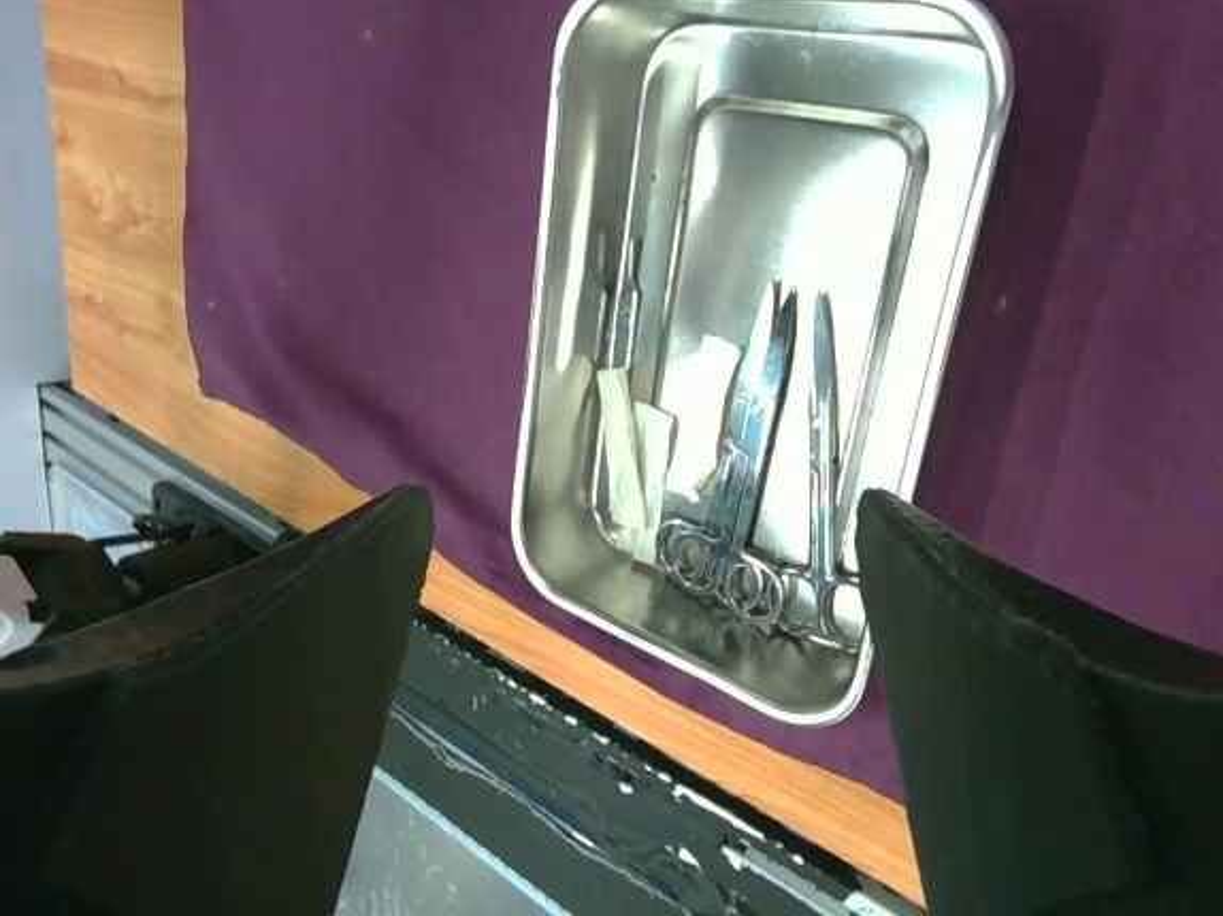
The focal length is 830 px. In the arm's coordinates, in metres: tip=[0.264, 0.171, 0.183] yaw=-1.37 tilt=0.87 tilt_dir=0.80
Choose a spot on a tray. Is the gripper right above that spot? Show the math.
Tray: at (755, 133)
Going straight down, the gripper lands at: (922, 383)
Gap right in the image ≈ -0.066 m
Gap up in the image ≈ 0.087 m
Image right, in the arm's axes = (cos(yaw), sin(yaw)) = (cos(-1.37), sin(-1.37)) = (0.199, -0.980)
Image up, in the arm's axes = (-sin(yaw), cos(yaw)) = (0.980, 0.199)
Move = gap right * image right + gap up * image up = -0.066 * (0.199, -0.980) + 0.087 * (0.980, 0.199) = (0.072, 0.082) m
Goal = tip + move = (0.264, 0.171) + (0.072, 0.082) = (0.336, 0.253) m
Distance to move = sqrt(0.072^2 + 0.082^2) = 0.109 m
Lined up (within 0.02 m)? 0.109 >= 0.02, so no
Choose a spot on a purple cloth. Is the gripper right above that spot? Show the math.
Purple cloth: at (1147, 437)
Going straight down, the gripper lands at: (922, 383)
Gap right in the image ≈ 0.070 m
Gap up in the image ≈ -0.010 m
Image right, in the arm's axes = (cos(yaw), sin(yaw)) = (cos(-1.37), sin(-1.37)) = (0.199, -0.980)
Image up, in the arm's axes = (-sin(yaw), cos(yaw)) = (0.980, 0.199)
Move = gap right * image right + gap up * image up = 0.070 * (0.199, -0.980) + (-0.010) * (0.980, 0.199) = (0.004, -0.071) m
Goal = tip + move = (0.264, 0.171) + (0.004, -0.071) = (0.268, 0.100) m
Distance to move = sqrt(0.004^2 + (-0.071)^2) = 0.071 m
Lined up (within 0.02 m)? 0.071 >= 0.02, so no
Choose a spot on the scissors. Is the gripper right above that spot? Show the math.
Scissors: at (704, 554)
Going straight down, the gripper lands at: (922, 383)
Gap right in the image ≈ -0.087 m
Gap up in the image ≈ -0.081 m
Image right, in the arm's axes = (cos(yaw), sin(yaw)) = (cos(-1.37), sin(-1.37)) = (0.199, -0.980)
Image up, in the arm's axes = (-sin(yaw), cos(yaw)) = (0.980, 0.199)
Move = gap right * image right + gap up * image up = -0.087 * (0.199, -0.980) + (-0.081) * (0.980, 0.199) = (-0.097, 0.069) m
Goal = tip + move = (0.264, 0.171) + (-0.097, 0.069) = (0.167, 0.240) m
Distance to move = sqrt((-0.097)^2 + 0.069^2) = 0.119 m
Lined up (within 0.02 m)? 0.119 >= 0.02, so no
